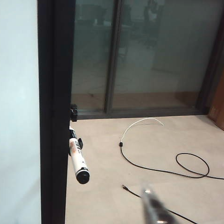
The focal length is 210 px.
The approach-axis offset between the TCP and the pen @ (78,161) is 12.0 centimetres.
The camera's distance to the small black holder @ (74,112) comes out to 26.7 centimetres.
